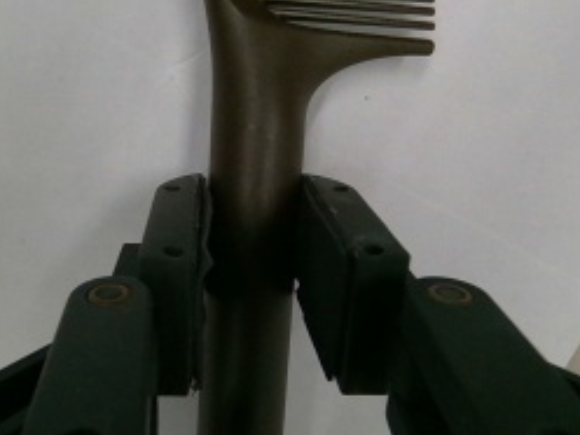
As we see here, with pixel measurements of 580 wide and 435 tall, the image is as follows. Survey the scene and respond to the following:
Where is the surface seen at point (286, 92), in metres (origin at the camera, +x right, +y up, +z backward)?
(-0.001, 0.022, -0.091)

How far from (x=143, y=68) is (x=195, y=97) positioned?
0.48 inches

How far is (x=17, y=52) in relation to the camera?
97 mm

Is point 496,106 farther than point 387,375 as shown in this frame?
Yes

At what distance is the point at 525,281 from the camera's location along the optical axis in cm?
13.3

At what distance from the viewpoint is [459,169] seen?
0.123 meters

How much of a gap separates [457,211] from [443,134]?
19mm

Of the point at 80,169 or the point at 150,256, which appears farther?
the point at 80,169

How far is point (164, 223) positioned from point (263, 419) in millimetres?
44

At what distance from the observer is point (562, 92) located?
0.124m

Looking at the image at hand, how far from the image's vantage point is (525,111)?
12.3 centimetres

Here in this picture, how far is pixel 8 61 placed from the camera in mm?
97

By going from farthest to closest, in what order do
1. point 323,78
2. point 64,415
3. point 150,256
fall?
point 323,78
point 150,256
point 64,415

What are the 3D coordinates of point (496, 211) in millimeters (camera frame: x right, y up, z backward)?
(48, 1, -127)

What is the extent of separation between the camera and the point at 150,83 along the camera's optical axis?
0.343ft

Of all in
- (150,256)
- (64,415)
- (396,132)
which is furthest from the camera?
(396,132)

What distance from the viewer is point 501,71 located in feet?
0.394

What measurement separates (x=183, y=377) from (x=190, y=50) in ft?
0.221

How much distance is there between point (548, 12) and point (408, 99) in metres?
0.036

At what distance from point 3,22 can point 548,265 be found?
136 millimetres

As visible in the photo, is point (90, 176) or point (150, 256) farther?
point (90, 176)

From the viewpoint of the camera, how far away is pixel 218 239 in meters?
0.094

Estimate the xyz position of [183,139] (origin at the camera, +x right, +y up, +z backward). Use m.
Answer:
(-0.023, 0.017, -0.108)
